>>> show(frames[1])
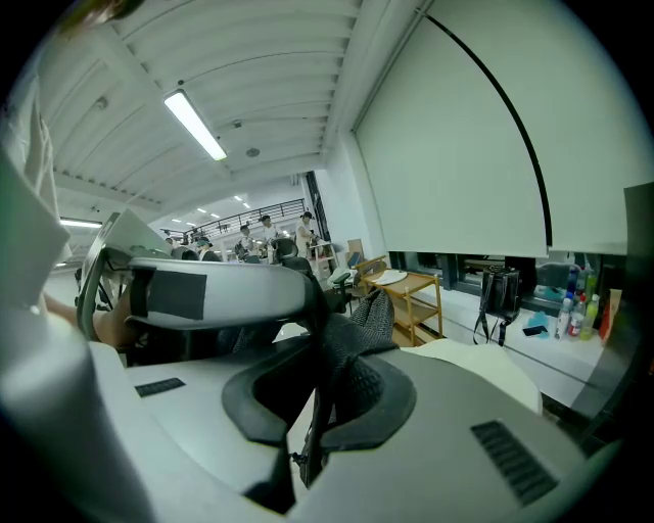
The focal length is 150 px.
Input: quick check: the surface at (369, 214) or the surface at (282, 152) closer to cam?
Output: The surface at (369, 214)
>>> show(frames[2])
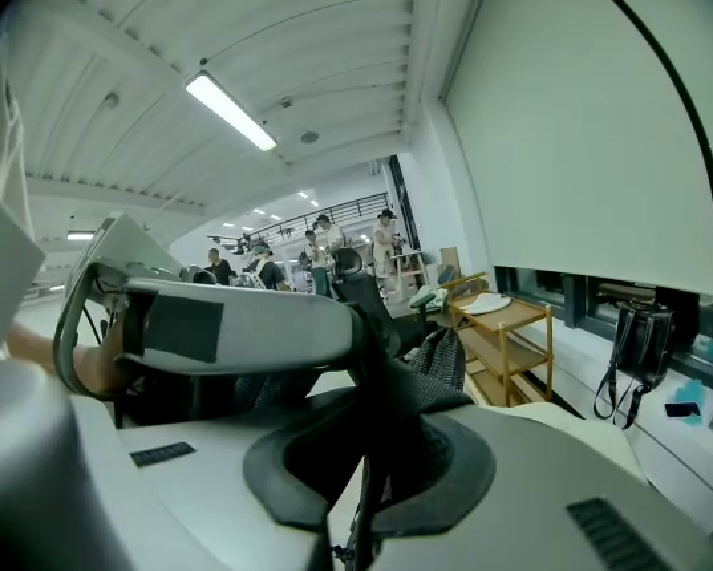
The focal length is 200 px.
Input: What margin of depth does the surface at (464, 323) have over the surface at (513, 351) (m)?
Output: 0.55 m
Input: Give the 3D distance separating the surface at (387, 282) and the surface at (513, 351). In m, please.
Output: 2.42 m
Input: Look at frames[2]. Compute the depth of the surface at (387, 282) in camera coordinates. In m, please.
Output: 3.18 m
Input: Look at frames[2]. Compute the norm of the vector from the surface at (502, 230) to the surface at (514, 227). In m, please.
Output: 0.18 m
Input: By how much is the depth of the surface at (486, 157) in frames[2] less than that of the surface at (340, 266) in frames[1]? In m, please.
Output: 1.91 m
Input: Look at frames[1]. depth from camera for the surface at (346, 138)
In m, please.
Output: 1.84 m
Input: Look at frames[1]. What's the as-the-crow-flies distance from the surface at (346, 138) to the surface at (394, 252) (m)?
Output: 1.74 m
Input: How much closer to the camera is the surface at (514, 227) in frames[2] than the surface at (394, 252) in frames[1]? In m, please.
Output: 0.84 m
